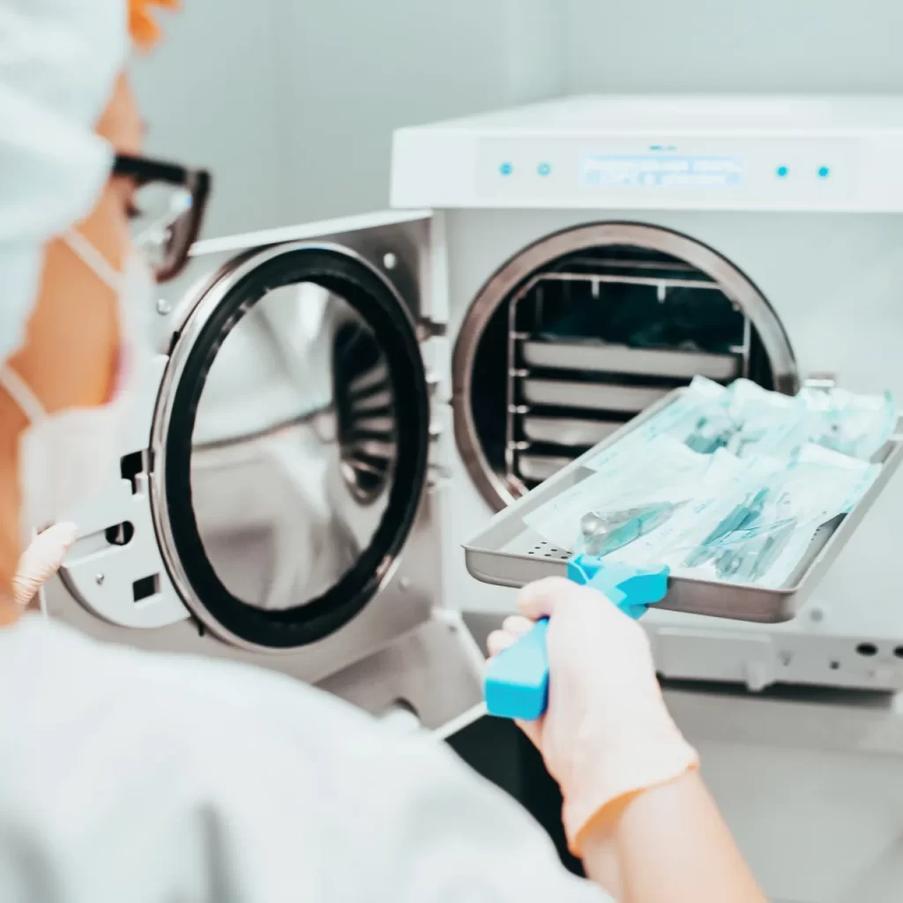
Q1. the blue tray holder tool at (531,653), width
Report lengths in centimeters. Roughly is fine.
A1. The blue tray holder tool at (531,653) is approximately 5 centimeters in width.

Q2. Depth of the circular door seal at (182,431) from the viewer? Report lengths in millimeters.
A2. From the viewpoint of this photo, the circular door seal at (182,431) is 1237 millimeters away.

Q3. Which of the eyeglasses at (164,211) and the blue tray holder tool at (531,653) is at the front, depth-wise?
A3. Of the blue tray holder tool at (531,653) and the eyeglasses at (164,211), the one nearer the lens is the eyeglasses.

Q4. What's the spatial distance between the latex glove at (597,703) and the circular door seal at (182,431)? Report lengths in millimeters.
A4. The latex glove at (597,703) and the circular door seal at (182,431) are 381 millimeters apart.

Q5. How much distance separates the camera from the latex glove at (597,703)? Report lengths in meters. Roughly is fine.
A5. The latex glove at (597,703) is at a depth of 0.99 meters.

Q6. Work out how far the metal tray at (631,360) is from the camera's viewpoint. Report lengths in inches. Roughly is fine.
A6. The distance from the camera to the metal tray at (631,360) is 58 inches.

